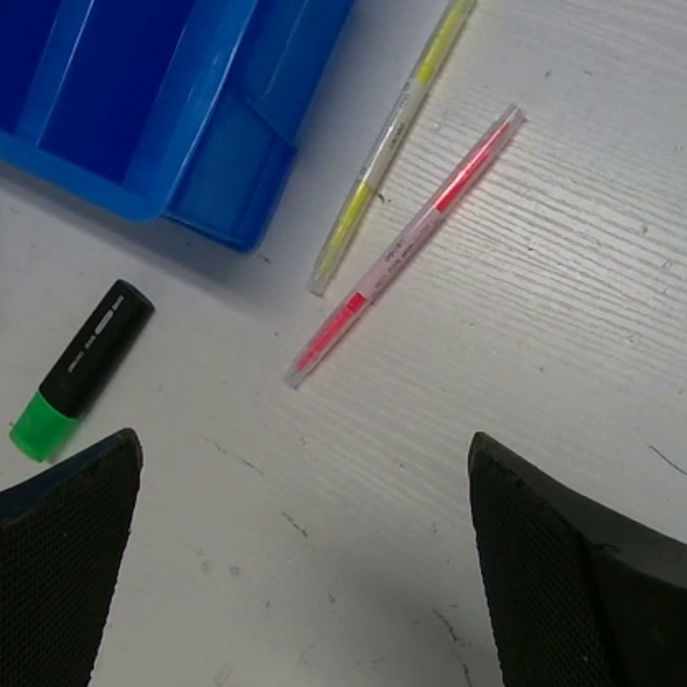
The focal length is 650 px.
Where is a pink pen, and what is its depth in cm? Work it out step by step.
Location: (488, 149)
Opposite edges: (289, 383), (521, 111)
Size in the image = sqrt((521 - 289)**2 + (383 - 111)**2) = 358 px
Physical size ~ 15.4 cm
Depth = focal length * physical size / size in the image = 650 * 15.4 / 358 = 28.0 cm
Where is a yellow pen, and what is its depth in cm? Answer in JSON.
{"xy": [412, 99], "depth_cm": 27.8}
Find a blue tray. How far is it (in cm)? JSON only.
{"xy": [152, 91], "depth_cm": 32.0}
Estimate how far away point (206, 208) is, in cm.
26.2
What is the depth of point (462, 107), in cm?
27.6
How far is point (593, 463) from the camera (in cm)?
25.6
